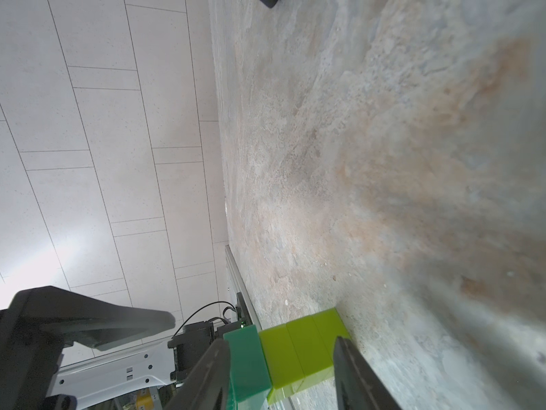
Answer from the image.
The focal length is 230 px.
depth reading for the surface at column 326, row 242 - 16.4 centimetres
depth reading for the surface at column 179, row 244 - 71.9 centimetres
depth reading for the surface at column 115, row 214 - 64.0 centimetres
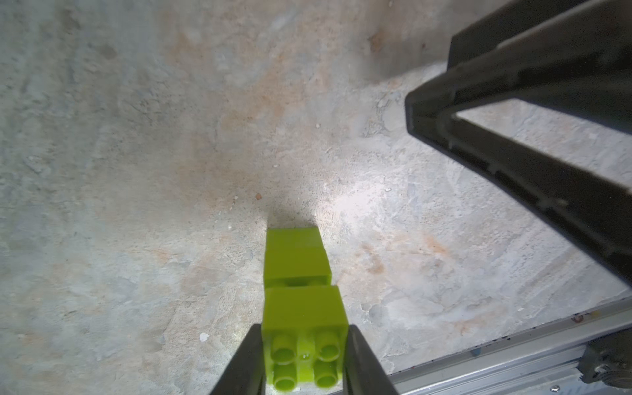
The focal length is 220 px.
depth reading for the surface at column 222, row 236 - 12.5 centimetres
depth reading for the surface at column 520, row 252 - 16.3 centimetres
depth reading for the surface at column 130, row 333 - 15.1 centimetres
